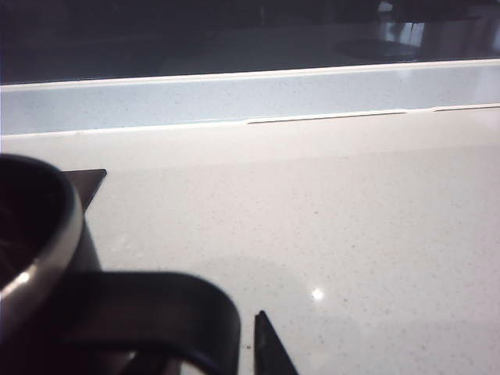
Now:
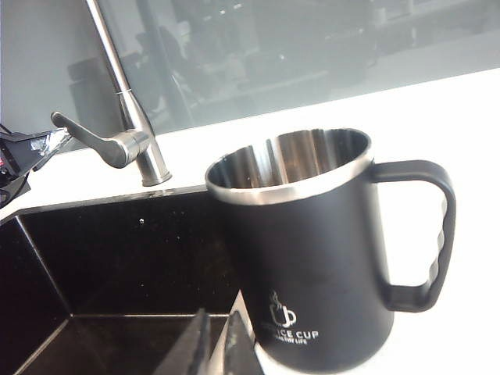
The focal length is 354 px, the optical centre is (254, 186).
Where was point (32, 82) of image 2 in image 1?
out of view
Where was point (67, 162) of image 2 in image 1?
out of view
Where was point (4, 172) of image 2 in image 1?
out of view
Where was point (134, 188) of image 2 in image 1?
out of view
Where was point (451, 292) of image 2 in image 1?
out of view
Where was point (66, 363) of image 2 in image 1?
out of view
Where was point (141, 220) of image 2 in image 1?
out of view
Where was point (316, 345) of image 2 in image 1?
out of view
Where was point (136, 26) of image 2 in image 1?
out of view
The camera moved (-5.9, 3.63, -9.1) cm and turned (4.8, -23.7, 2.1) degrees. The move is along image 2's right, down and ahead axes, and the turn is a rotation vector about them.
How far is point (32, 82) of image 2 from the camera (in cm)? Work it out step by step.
In image 1: out of view, so can't triangulate
Depth ≈ 62.8 cm
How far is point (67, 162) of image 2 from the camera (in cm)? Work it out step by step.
In image 1: out of view, so can't triangulate
Depth ≈ 64.8 cm
